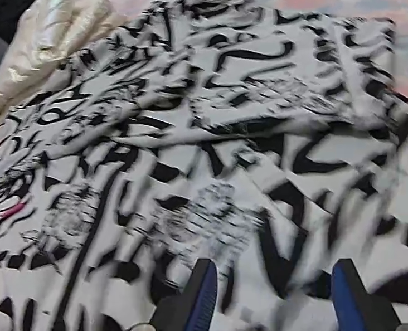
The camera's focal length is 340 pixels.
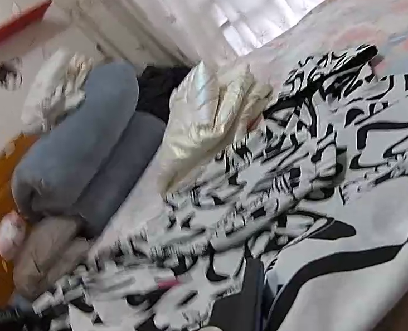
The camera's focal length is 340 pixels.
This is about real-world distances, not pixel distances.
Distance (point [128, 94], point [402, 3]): 1.020m.
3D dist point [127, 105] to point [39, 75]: 0.385m.
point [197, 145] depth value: 0.763m.
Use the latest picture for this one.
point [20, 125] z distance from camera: 1.655m.
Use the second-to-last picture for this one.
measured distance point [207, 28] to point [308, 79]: 0.258m.
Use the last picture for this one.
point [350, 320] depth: 0.075m.
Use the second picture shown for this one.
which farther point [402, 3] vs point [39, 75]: Point [39, 75].
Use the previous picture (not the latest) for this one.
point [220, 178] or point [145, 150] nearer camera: Point [220, 178].
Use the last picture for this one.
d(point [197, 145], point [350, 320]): 0.695m.
